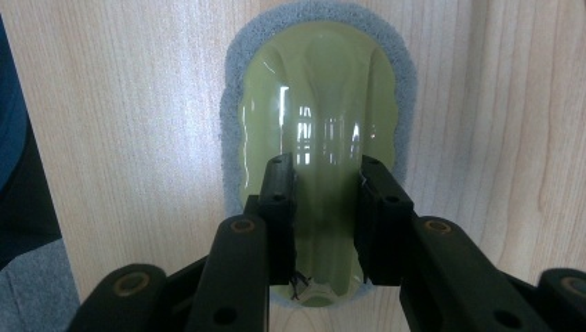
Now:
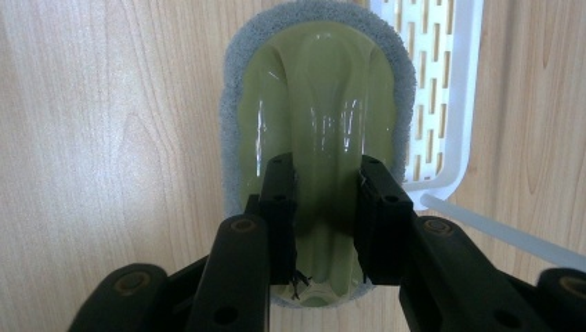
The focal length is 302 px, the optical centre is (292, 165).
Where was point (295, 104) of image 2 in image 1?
moved
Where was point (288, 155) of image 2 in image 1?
moved
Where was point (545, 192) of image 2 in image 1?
out of view
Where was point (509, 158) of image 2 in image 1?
out of view
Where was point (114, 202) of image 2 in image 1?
[250, 14]
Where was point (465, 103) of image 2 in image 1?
out of view
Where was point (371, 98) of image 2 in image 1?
moved
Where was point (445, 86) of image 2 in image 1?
out of view
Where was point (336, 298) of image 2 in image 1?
moved
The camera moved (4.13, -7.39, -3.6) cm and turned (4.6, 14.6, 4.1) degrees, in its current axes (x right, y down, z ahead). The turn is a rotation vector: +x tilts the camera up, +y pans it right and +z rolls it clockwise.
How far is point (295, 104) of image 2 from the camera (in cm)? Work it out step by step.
Match in image 1: it moved, so can't triangulate
Estimated depth ≈ 8.9 cm
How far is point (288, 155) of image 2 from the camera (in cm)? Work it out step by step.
Match in image 1: it moved, so can't triangulate
Estimated depth ≈ 10.0 cm
